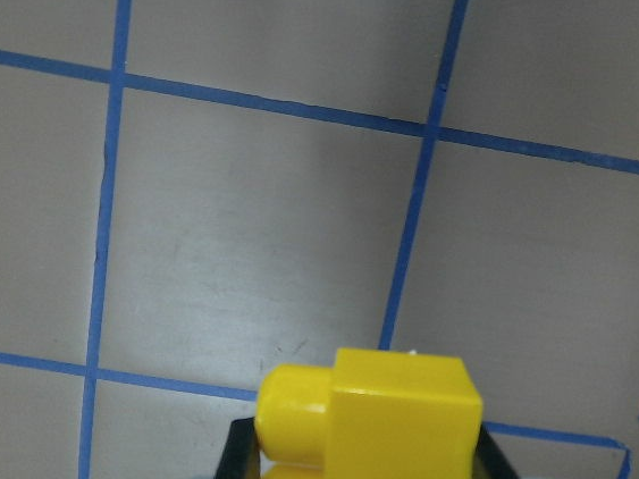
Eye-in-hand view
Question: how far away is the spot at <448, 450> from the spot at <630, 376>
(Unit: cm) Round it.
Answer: about 40 cm

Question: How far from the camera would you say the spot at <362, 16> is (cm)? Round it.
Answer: about 39 cm

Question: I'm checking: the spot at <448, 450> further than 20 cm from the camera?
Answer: no

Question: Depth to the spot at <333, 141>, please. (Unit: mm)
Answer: about 410 mm

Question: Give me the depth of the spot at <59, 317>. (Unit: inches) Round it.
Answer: about 17 in

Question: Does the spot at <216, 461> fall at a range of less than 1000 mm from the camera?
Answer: yes

